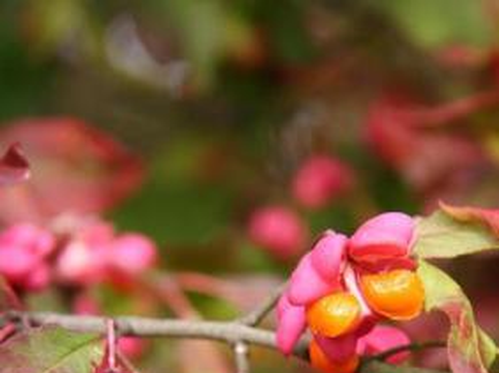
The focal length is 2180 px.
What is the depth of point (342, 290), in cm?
28.5
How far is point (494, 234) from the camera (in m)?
0.291
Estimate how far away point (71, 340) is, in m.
0.296
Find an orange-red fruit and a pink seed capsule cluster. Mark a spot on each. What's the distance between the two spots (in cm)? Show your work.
Orange-red fruit: at (395, 294), depth ≈ 28.1 cm
Pink seed capsule cluster: at (351, 292), depth ≈ 28.5 cm
Gap across the image ≈ 0.6 cm
Depth gap = 28.5 - 28.1 = 0.4 cm
Total distance = √(gap across the image² + depth gap²) = √(0.6² + 0.4²) = 0.7 cm
